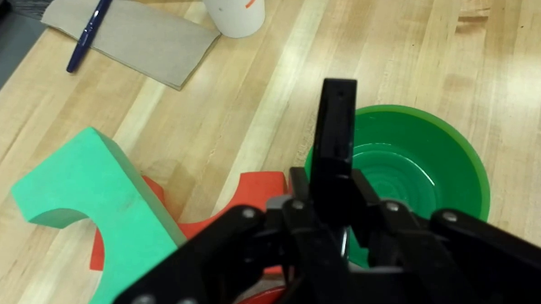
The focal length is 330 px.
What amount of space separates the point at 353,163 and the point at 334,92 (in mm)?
133

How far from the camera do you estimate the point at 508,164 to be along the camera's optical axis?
0.28 metres

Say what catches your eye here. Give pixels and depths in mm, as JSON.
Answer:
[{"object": "red block", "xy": [258, 188], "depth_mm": 259}]

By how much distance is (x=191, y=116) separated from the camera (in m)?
0.34

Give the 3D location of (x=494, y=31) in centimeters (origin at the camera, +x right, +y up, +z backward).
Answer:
(21.6, 11.6, -32.4)

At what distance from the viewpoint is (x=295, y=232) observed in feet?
0.33

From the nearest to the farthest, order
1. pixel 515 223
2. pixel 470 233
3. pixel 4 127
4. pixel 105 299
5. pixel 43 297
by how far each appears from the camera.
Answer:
pixel 470 233 < pixel 105 299 < pixel 515 223 < pixel 43 297 < pixel 4 127

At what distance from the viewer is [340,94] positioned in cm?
16.1

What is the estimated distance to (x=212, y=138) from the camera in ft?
1.08

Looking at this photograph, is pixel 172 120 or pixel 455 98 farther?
pixel 172 120

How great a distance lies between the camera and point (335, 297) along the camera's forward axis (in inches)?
2.87

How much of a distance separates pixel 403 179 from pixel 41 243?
1.098ft

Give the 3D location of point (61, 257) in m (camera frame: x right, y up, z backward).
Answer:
(-0.194, -0.098, -0.307)

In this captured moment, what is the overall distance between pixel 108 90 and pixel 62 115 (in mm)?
57

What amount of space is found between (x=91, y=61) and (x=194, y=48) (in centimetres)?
13.1

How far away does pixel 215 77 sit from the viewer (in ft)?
1.17

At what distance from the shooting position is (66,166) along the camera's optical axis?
249 mm

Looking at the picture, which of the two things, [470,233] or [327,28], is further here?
[327,28]
